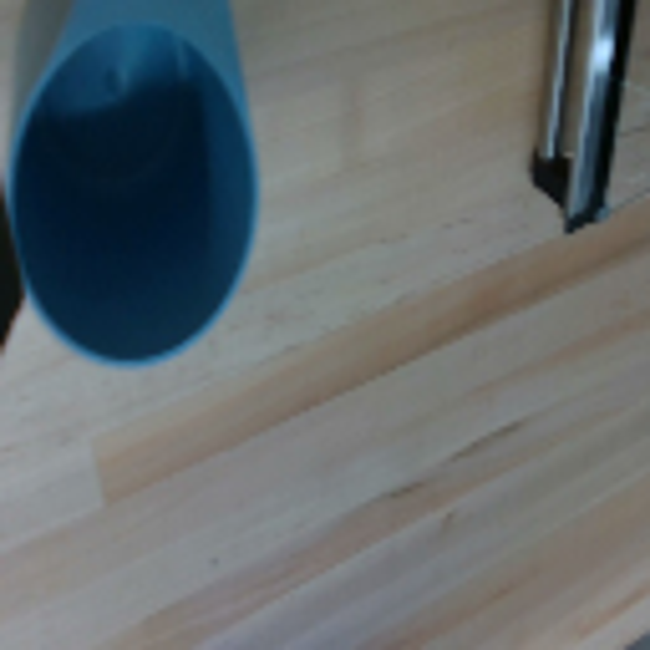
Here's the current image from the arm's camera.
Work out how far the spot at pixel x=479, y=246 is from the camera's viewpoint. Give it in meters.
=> Its depth is about 0.397m.
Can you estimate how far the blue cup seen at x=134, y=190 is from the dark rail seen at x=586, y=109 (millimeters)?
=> They're about 235mm apart.
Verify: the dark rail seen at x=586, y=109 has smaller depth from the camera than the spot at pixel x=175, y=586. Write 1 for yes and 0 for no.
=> 1
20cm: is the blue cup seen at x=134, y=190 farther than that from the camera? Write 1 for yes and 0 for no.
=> 1
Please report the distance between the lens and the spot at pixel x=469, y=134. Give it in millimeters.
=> It's roughly 366mm from the lens.
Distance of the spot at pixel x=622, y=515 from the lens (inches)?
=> 22.6in or so.
